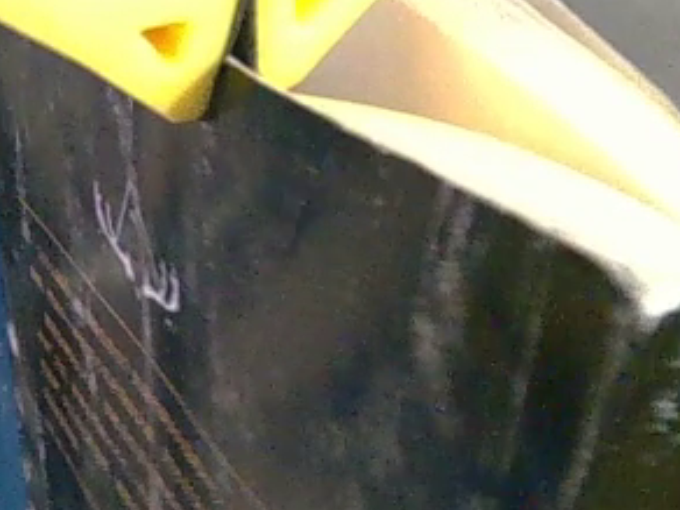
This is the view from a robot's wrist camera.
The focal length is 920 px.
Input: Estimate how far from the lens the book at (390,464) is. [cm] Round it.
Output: 7 cm
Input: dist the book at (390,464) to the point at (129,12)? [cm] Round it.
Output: 4 cm
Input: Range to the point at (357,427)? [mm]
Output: 75 mm
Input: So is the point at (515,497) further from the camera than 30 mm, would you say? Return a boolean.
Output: true
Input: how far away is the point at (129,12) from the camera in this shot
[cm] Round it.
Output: 7 cm
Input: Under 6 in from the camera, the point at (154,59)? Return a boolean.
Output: true
